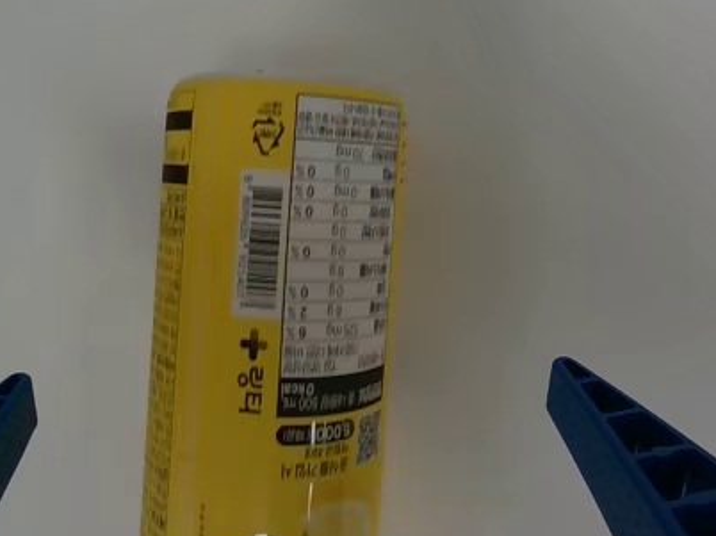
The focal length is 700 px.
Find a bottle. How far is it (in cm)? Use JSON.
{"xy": [271, 433], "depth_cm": 15.8}
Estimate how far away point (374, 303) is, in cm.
16.9
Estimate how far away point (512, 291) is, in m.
0.199
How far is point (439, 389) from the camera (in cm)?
20.6
